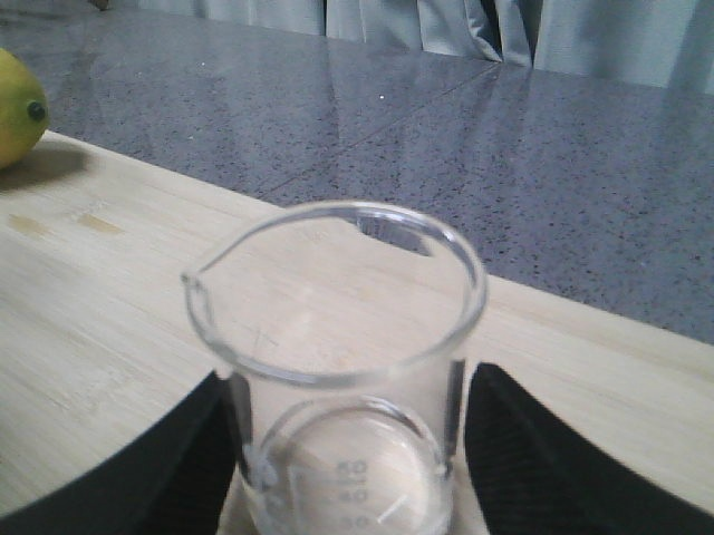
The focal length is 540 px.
The z-distance from the camera to pixel <521, 352> is 15.7cm.
Straight-line distance, pixel <289, 307> to pixel <636, 138>: 28.4cm.
Checking pixel <449, 382> against pixel <650, 69>, the farther from the camera turns out to be pixel <650, 69>.
The camera sees pixel <636, 138> at a depth of 33.8cm.
Between pixel <44, 249> and pixel <289, 307>, the one more in the foreground is pixel <289, 307>.
